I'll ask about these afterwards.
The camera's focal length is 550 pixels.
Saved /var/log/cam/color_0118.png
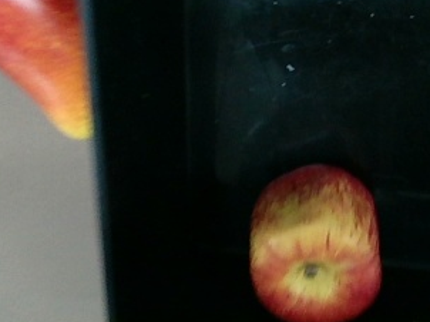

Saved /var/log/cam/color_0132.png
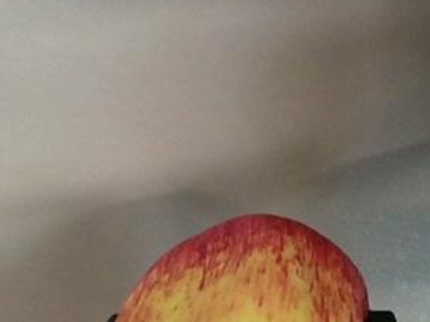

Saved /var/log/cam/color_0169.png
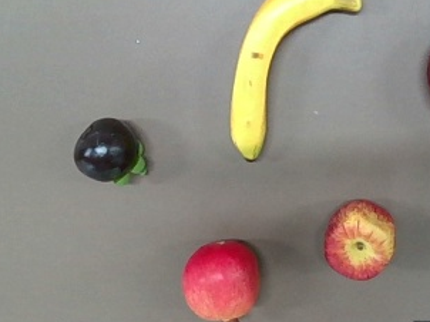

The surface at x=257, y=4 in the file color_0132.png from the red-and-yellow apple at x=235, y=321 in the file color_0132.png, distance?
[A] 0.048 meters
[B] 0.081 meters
[B] 0.081 meters
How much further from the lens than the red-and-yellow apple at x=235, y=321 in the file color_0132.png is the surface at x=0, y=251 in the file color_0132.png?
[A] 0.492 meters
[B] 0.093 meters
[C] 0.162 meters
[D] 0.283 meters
[B] 0.093 meters
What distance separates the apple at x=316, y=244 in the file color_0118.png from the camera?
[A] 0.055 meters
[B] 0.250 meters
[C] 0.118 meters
[B] 0.250 meters
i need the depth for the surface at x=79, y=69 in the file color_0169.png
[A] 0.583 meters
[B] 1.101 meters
[A] 0.583 meters
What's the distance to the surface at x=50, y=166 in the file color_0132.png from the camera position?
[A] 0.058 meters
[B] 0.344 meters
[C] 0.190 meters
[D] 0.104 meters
[C] 0.190 meters
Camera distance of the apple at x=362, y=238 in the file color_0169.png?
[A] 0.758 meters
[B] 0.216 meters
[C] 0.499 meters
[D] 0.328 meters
[C] 0.499 meters
